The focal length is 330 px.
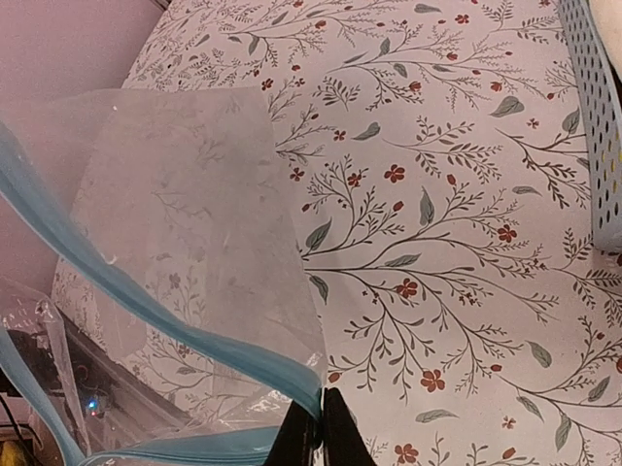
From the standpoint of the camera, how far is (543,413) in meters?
0.174

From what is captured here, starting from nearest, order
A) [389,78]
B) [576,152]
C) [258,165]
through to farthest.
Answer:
[576,152] < [389,78] < [258,165]

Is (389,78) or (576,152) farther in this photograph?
(389,78)

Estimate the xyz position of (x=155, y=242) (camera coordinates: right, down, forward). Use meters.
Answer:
(-0.185, 0.013, 0.361)

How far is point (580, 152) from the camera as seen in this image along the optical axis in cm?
20.6

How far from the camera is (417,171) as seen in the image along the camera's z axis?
0.263 m

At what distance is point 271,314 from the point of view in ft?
0.933

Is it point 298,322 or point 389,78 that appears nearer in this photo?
point 298,322

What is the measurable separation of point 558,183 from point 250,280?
11.07 inches

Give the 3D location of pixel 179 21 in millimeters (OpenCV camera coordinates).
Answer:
(-261, -412, 526)

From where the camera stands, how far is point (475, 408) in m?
0.198

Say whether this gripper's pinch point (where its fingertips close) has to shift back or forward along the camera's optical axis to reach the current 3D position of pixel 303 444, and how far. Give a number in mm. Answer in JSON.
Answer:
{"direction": "back", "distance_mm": 30}

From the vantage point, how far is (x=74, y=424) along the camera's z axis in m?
0.363

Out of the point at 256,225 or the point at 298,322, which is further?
the point at 256,225

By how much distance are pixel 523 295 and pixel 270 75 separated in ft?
1.144

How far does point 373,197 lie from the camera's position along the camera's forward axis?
0.274 m

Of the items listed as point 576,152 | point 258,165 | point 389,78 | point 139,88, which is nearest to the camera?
point 576,152

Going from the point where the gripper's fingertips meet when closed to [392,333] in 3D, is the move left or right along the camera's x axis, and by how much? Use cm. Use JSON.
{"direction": "right", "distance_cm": 5.9}

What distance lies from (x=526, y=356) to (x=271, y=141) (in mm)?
304

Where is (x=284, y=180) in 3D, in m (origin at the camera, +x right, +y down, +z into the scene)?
(-0.027, -0.049, 0.315)

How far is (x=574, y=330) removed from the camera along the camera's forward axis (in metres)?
0.181

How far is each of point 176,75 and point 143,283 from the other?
0.331 meters

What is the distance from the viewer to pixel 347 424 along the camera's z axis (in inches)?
2.77

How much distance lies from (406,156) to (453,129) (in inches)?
1.91

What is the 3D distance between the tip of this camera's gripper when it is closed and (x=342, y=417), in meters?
0.022

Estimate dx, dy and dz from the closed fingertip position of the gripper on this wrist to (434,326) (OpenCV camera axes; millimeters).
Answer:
(89, 18, 134)

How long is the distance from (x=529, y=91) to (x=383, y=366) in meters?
0.268
